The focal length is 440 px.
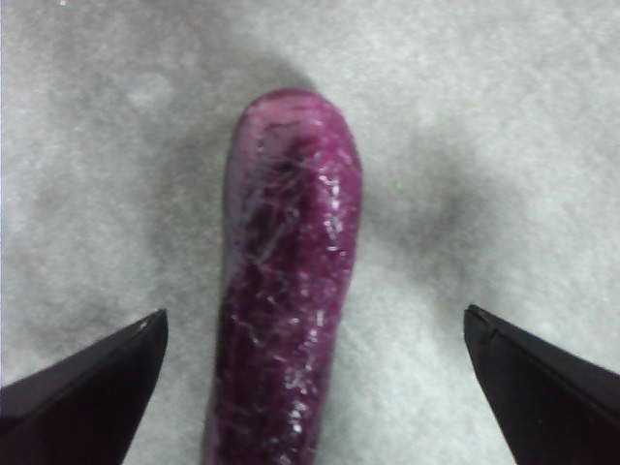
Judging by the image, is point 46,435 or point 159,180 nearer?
point 46,435

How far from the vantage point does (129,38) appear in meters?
0.158

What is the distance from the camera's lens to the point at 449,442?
0.503 ft

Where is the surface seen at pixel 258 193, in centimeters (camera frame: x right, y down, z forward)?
(-1.6, -1.1, 12.2)

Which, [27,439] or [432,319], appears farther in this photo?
[432,319]

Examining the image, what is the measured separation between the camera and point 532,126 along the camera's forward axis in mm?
151

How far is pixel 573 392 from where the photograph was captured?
87 mm

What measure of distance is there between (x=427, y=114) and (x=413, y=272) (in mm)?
55

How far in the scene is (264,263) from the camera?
0.121 metres

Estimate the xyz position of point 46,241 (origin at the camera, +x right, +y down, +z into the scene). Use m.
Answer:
(-0.099, 0.003, 0.161)

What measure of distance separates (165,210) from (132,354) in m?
0.063

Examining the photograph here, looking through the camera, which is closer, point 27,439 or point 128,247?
point 27,439

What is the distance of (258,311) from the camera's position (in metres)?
0.122

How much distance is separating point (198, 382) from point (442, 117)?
12.7 cm

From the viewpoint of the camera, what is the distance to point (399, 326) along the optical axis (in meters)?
0.154

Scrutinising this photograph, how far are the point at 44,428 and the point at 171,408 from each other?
84 millimetres

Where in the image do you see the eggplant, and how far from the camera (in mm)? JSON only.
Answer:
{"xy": [286, 292], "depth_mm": 121}

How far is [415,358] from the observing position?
0.505 ft
